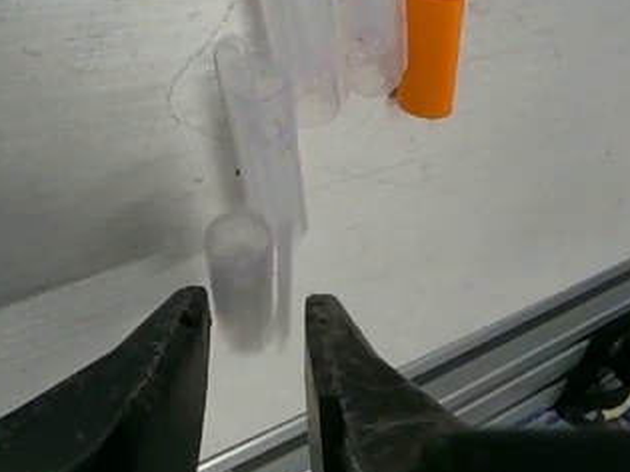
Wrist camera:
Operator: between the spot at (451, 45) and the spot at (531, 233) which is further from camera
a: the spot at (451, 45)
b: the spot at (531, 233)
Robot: b
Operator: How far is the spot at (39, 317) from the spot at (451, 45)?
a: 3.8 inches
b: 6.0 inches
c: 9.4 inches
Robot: a
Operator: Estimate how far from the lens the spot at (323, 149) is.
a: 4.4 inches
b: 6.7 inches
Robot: b
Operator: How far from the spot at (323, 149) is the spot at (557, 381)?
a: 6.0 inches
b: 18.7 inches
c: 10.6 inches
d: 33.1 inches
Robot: c
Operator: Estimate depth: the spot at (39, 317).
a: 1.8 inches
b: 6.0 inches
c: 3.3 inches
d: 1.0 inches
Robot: b
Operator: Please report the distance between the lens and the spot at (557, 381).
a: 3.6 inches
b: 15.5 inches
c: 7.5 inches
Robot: b
